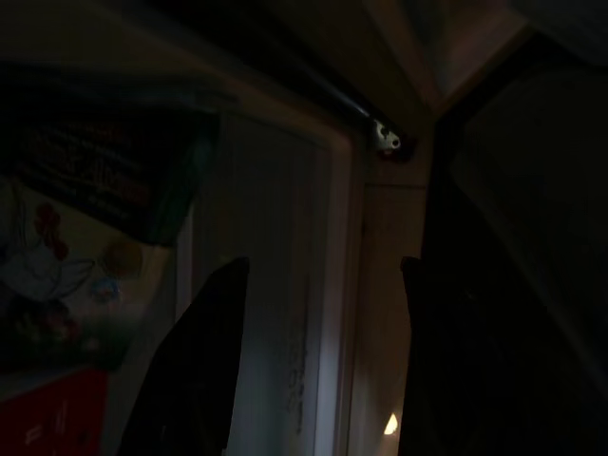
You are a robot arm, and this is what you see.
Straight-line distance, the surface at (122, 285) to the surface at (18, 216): 0.067m.
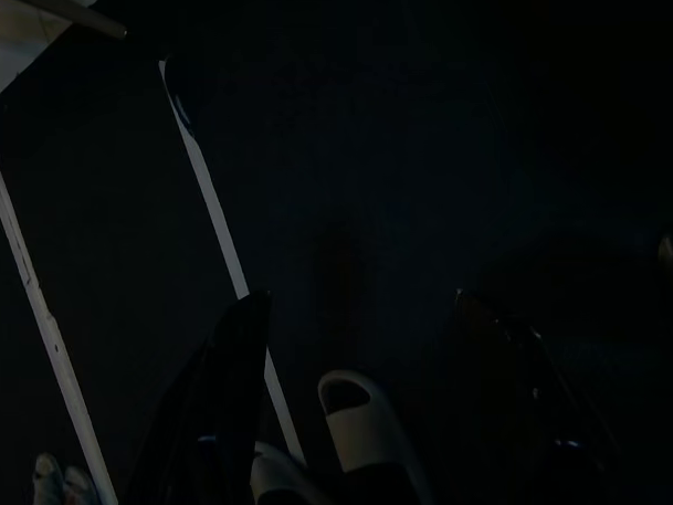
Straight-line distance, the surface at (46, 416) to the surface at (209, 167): 0.571m.
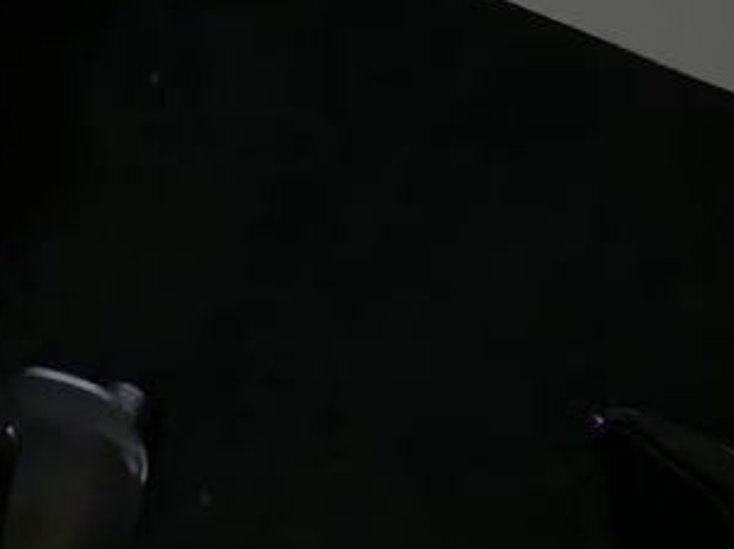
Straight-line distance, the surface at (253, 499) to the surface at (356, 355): 0.095m.
